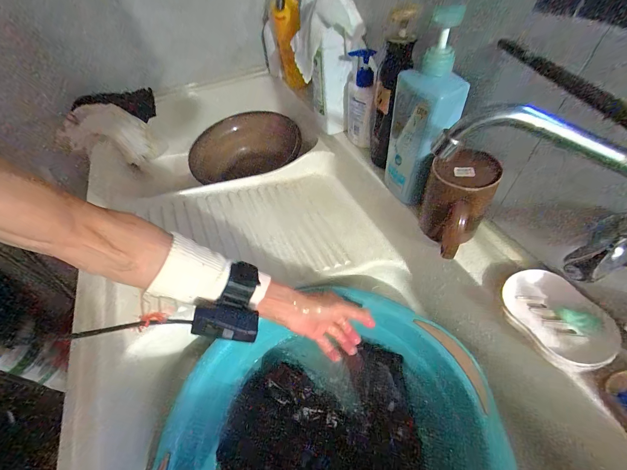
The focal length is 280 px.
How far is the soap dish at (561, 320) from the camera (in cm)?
32.4
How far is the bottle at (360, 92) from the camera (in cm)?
54.4
